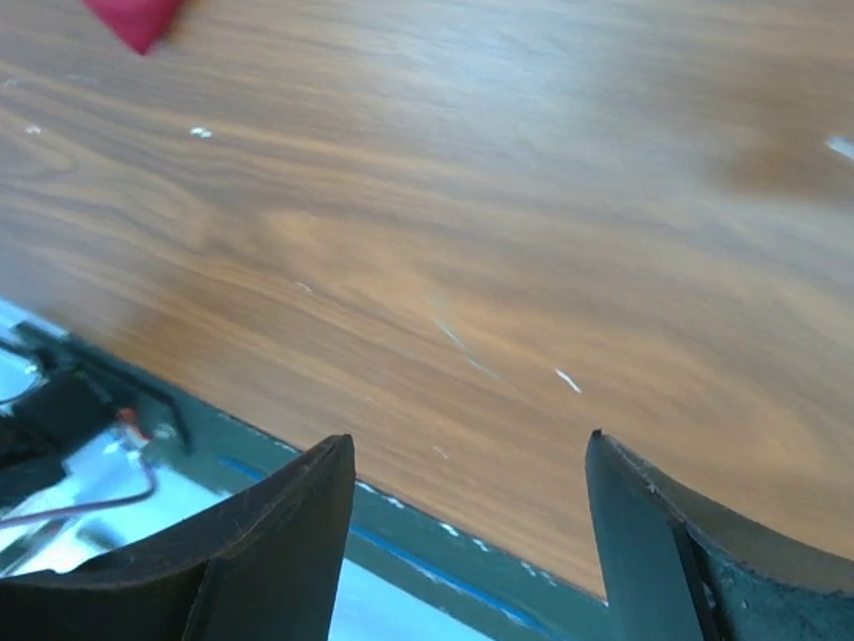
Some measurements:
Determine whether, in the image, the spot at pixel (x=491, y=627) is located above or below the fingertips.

below

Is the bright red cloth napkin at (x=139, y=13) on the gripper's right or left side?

left

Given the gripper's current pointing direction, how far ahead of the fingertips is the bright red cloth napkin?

around 8.0 in

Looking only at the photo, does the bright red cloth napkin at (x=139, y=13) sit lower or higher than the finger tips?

higher

